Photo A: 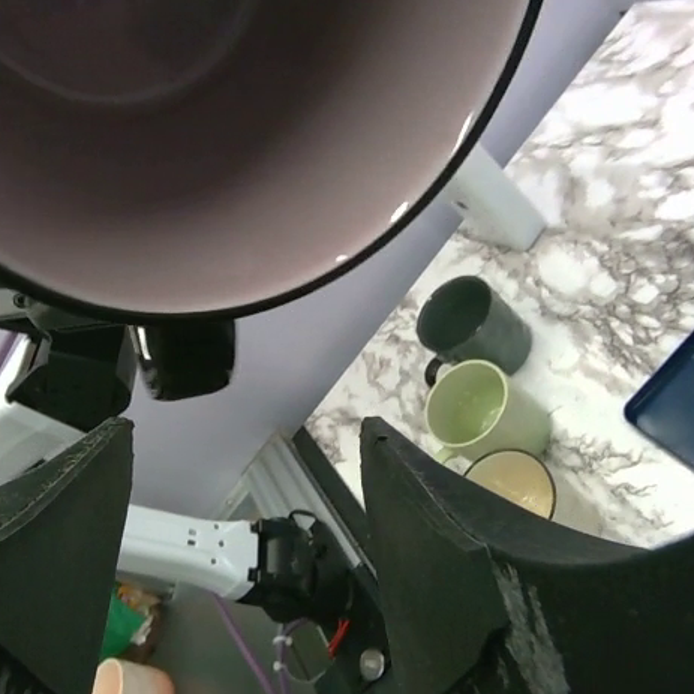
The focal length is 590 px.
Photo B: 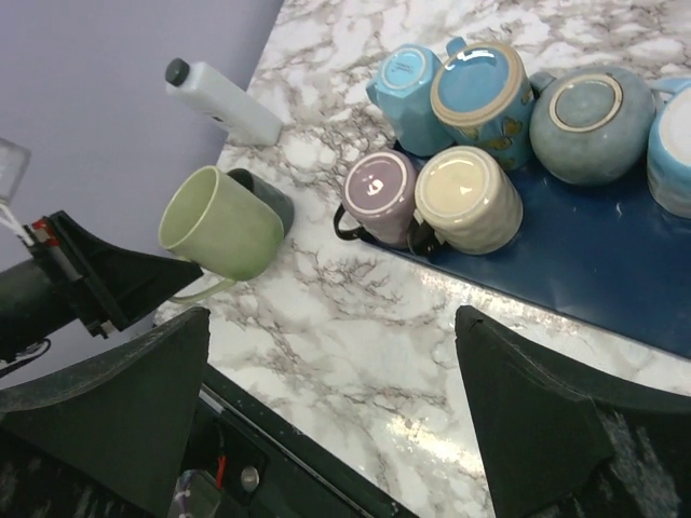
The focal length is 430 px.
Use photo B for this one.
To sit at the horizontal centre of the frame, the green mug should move right.
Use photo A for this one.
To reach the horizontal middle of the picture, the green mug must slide left.
